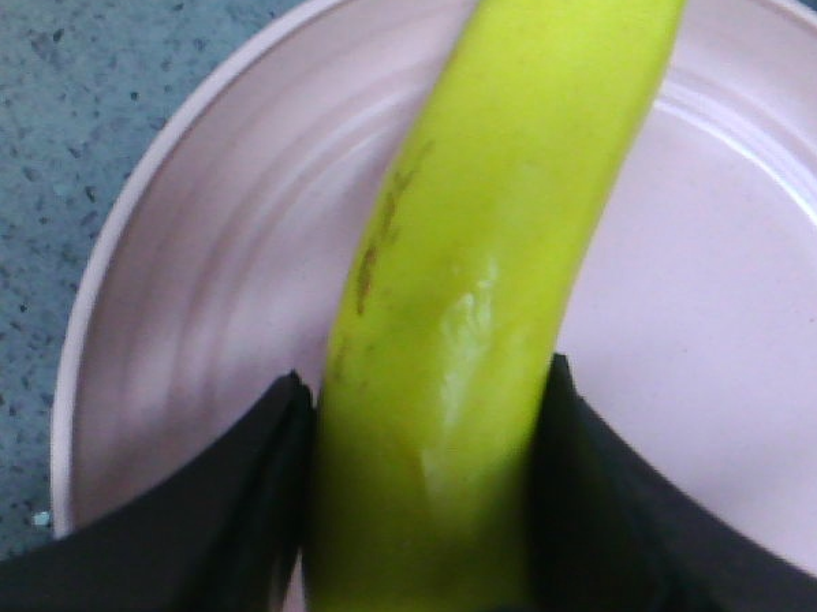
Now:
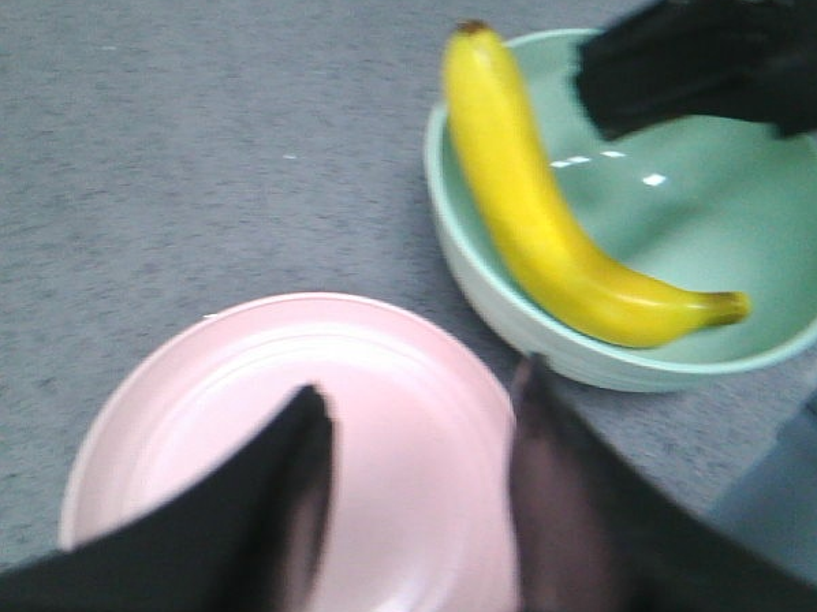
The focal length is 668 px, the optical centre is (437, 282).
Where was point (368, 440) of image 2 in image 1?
[689, 301]
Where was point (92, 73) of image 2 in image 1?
out of view
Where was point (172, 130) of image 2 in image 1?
out of view
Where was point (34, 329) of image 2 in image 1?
out of view
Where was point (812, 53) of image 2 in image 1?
moved
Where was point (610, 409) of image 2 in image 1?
out of view
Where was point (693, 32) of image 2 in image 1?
moved
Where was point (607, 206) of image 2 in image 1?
out of view
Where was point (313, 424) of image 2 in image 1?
on the gripper
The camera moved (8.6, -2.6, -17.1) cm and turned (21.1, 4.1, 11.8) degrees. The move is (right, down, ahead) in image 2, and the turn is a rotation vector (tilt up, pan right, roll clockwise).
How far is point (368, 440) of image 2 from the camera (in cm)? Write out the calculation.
In image 1: (689, 301)
Lens distortion: small
With the camera's turn undone = (689, 301) rotated by (-21.1, -4.1, -11.8) degrees = (675, 504)
Parallax in x = 675 - 368 = 307 px
Pixels from centre = 675 - 437 = 238 px
Depth = (focal length × move right - pixels from centre × move ahead) / parallax = (668 × 8.6 - 238 × (-17.1)) / 307 = (5744.8 - (-4069.8)) / 307 = 9814.6 / 307 = 32.0 cm
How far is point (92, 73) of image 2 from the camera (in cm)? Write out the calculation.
In image 1: out of view, so can't triangulate
Depth ≈ 42.8 cm
